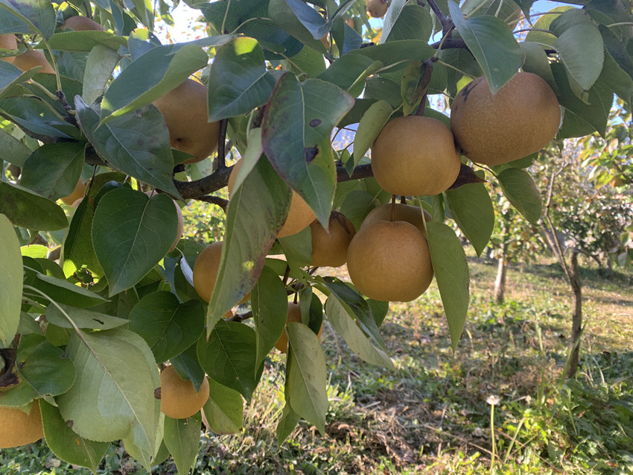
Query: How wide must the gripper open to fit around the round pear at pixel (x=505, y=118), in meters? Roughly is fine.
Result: 0.10 meters
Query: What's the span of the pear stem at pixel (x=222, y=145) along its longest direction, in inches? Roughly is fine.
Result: 2 inches
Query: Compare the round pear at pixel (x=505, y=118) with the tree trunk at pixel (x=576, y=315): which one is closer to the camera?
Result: the round pear
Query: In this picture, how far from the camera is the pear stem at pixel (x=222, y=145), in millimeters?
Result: 568 millimeters
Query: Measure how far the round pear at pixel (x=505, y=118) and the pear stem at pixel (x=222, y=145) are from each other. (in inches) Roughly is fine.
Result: 10 inches
